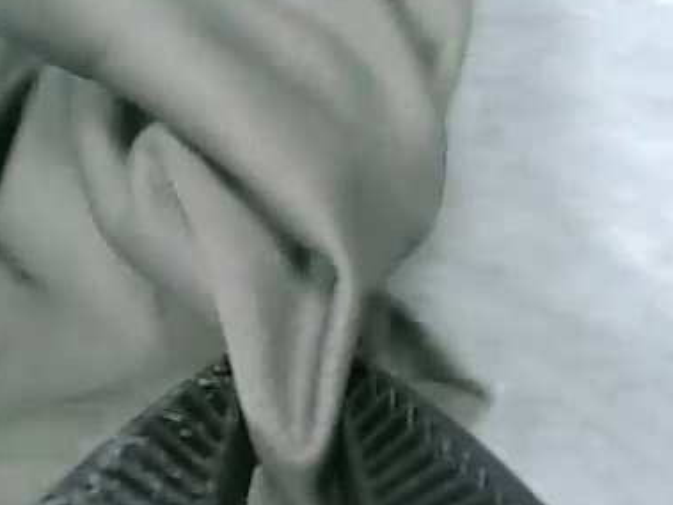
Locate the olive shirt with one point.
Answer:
(63,194)

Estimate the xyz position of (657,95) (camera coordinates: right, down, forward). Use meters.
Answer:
(0.084, -0.041, 0.210)

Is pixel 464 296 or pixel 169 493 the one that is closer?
pixel 169 493

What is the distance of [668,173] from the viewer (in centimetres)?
21.1

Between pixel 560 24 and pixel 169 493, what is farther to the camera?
pixel 560 24

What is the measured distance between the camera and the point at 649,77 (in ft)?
0.69

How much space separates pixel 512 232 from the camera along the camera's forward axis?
21.1cm

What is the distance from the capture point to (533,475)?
0.21m

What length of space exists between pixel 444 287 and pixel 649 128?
6.7 cm

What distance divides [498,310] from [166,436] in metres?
0.12

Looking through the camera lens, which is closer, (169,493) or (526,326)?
(169,493)

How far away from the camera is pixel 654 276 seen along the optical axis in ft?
0.69

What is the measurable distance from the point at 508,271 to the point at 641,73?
62mm

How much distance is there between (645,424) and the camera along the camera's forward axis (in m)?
0.21

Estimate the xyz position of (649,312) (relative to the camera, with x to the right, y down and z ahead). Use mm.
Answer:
(83, 16, 212)

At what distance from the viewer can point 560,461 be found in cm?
21.4

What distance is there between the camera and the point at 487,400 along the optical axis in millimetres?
213
